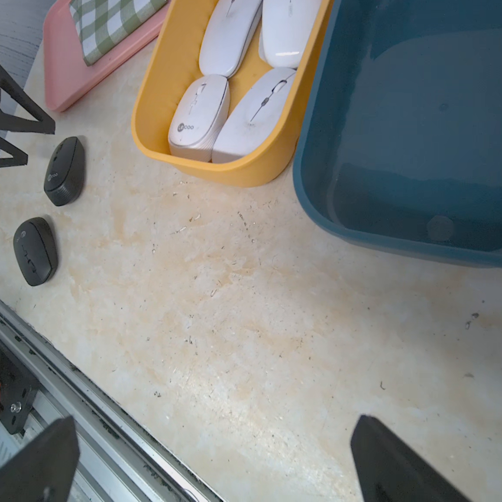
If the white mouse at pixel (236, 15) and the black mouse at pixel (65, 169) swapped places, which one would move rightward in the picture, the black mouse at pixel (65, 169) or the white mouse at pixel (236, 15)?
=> The black mouse
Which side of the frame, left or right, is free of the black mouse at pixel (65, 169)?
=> Right
